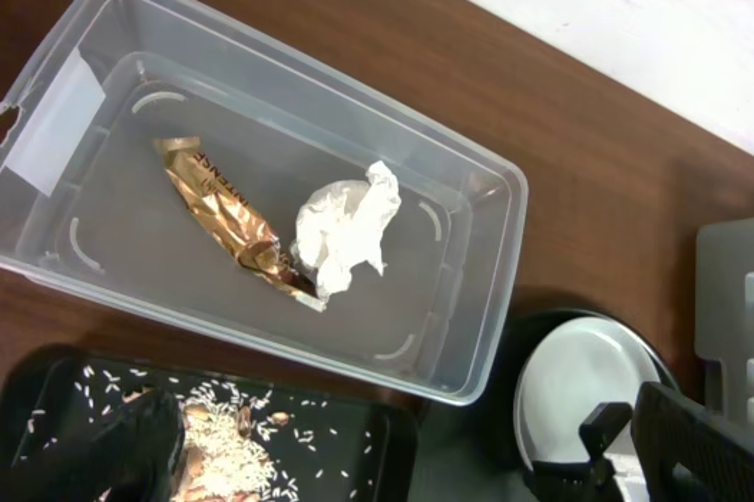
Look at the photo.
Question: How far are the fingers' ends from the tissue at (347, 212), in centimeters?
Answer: 27.8

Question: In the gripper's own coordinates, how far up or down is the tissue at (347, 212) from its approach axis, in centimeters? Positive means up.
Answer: -6.5

